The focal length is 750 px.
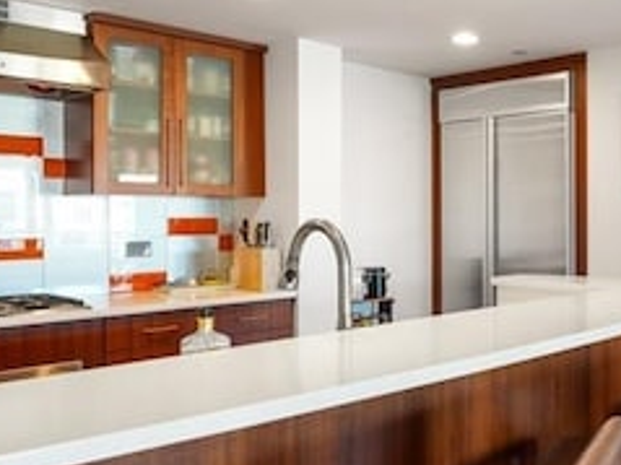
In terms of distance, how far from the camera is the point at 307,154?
13.3ft

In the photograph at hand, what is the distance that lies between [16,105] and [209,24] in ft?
3.04

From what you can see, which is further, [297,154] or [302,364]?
[297,154]

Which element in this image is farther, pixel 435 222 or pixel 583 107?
pixel 435 222

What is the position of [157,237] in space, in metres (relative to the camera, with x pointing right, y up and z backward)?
(-0.73, -0.02, -4.21)

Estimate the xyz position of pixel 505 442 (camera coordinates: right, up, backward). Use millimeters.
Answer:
(477, -516, -1788)

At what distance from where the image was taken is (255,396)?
44.8 inches

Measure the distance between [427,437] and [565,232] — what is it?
2.87 m

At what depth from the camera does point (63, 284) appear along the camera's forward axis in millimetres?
3964

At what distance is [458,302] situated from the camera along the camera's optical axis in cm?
491

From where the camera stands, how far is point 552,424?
6.28ft

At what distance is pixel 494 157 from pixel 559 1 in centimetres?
164

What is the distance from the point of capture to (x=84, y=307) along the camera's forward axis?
351cm

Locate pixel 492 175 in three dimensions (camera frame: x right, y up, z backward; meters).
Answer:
(1.15, 0.36, -4.60)

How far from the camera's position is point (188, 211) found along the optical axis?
14.2 feet

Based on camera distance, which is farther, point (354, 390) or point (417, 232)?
point (417, 232)

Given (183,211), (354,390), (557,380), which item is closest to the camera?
(354,390)

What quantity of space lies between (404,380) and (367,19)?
267cm

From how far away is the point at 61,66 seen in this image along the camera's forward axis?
11.4 ft

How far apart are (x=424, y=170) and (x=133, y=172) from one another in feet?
6.39

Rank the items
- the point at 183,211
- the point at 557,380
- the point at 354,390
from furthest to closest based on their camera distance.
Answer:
the point at 183,211 > the point at 557,380 > the point at 354,390

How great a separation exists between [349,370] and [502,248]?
346 centimetres

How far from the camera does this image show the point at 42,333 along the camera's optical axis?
3.31 m
